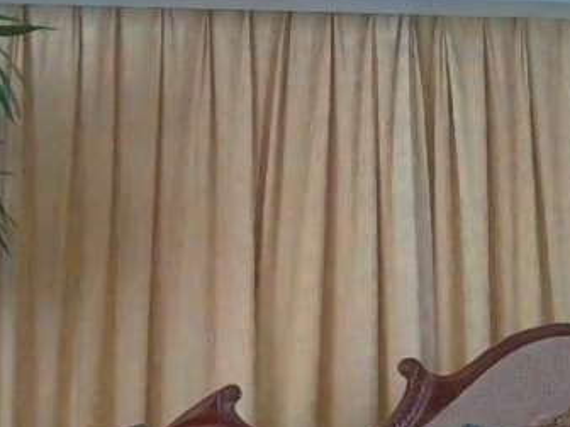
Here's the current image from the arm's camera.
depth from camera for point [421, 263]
262 cm
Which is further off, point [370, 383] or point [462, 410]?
Point [370, 383]
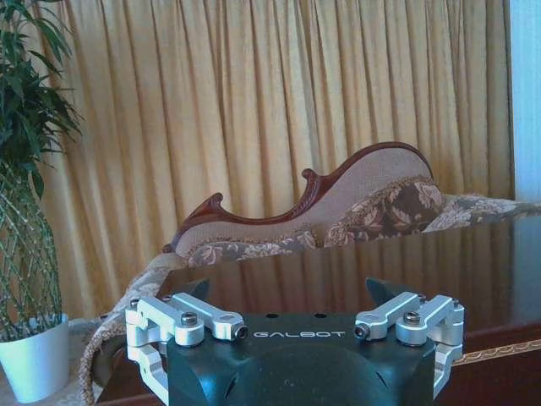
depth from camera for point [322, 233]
186 cm
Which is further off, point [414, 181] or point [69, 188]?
Point [69, 188]
